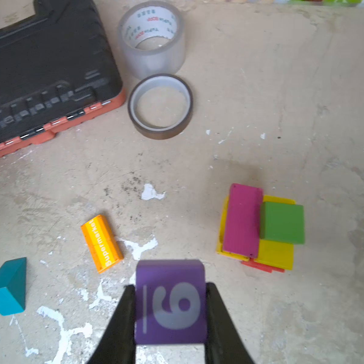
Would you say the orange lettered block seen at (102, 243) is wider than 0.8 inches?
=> Yes
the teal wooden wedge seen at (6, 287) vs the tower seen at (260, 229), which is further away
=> The teal wooden wedge
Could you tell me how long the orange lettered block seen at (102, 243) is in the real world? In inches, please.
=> 2 inches
